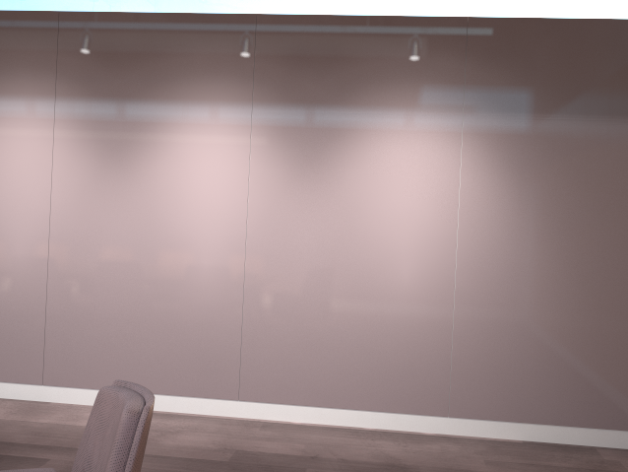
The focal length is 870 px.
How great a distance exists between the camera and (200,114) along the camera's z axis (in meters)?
6.57

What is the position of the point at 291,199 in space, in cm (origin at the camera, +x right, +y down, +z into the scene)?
(-17, -27, 652)

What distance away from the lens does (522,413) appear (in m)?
6.39

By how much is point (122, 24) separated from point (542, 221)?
3471 mm

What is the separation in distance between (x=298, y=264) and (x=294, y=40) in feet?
5.47

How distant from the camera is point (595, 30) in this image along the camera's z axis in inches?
247

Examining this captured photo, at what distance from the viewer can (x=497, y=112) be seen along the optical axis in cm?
636

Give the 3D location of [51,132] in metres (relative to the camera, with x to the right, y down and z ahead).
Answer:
(-2.04, -0.80, 6.69)

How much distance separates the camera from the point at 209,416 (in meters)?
6.58

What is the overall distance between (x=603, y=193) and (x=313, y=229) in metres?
2.09

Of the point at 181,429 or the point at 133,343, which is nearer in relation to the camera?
the point at 181,429

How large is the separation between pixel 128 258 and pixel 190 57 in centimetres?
161

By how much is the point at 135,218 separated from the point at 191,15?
1602mm

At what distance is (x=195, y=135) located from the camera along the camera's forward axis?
6579mm

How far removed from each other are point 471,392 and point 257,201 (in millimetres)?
2098

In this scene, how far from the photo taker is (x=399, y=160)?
6.43 m

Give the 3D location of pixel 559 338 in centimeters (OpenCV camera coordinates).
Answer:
(175, 73, 635)

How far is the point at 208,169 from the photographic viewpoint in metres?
6.57

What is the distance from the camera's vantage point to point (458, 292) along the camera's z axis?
6.41 metres

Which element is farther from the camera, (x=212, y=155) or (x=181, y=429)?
(x=212, y=155)

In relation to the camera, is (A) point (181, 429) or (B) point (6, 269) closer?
(A) point (181, 429)
